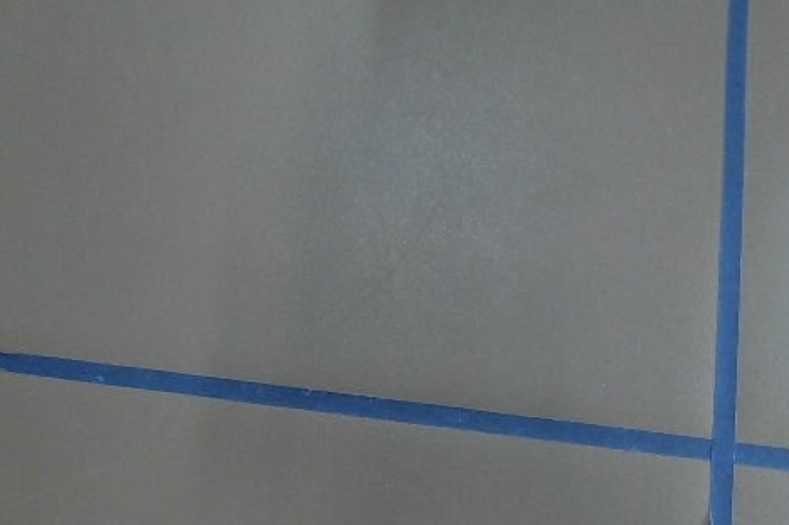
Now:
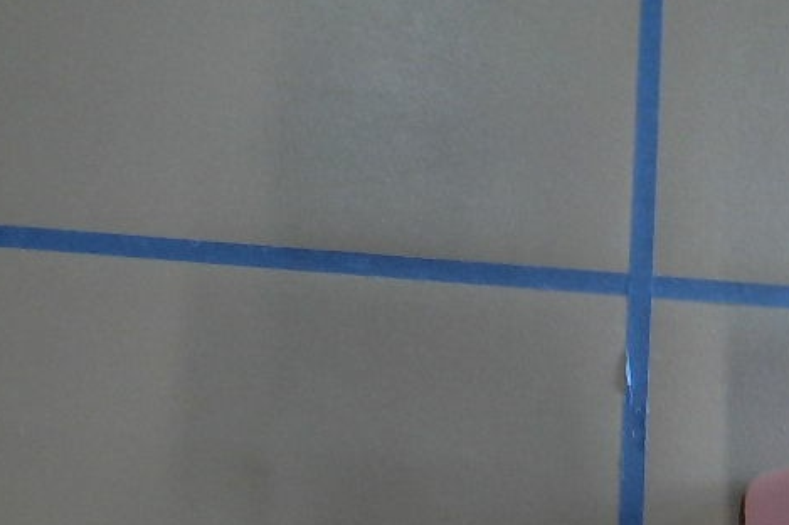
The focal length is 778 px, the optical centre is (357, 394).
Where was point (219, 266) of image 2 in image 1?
[328, 415]
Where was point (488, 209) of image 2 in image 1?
[580, 372]
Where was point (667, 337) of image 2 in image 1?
[749, 502]
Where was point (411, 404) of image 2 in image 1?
out of view
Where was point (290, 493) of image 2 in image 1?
out of view
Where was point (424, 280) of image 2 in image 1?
[519, 436]
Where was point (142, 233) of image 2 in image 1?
[258, 380]
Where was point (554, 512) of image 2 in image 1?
out of view
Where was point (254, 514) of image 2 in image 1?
out of view
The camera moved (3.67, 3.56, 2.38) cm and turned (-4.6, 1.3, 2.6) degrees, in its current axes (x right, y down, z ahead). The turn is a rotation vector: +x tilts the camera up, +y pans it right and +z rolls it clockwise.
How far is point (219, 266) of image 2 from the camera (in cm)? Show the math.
Match in image 1: (328, 415)
Lens distortion: small
Corrected for the turn = (328, 415) rotated by (4.6, -1.3, -2.6) degrees = (310, 354)
Parallax in x = 310 - 219 = 91 px
Pixels from centre = 310 - 357 = -47 px
Depth = (focal length × move right - pixels from centre × move ahead) / parallax = (778 × 3.67 - (-47) × 2.38) / 91 = (2855.26 - (-111.86)) / 91 = 2967.12 / 91 = 32.6 cm
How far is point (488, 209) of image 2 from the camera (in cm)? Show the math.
Match in image 1: (580, 372)
Lens distortion: small
Corrected for the turn = (580, 372) rotated by (4.6, -1.3, -2.6) degrees = (560, 300)
Parallax in y = 300 - 209 = 91 px
Pixels from centre = 300 - 394 = -94 px
Depth = (focal length × move down - pixels from centre × move ahead) / parallax = (778 × 3.56 - (-94) × 2.38) / 91 = (2769.68 - (-223.72)) / 91 = 2993.4 / 91 = 32.9 cm
